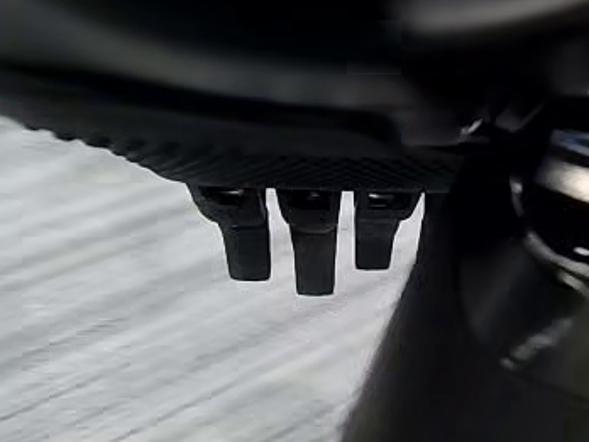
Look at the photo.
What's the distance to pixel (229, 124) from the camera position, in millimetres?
Roughly 64 millimetres.
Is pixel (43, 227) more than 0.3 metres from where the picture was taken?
yes
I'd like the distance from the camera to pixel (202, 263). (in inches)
Somewhere near 22.3 inches.
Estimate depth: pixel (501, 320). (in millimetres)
60 millimetres.
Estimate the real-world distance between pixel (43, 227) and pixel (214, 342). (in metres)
Roughly 0.203 metres.
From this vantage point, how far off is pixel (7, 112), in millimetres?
Its depth is about 70 millimetres.
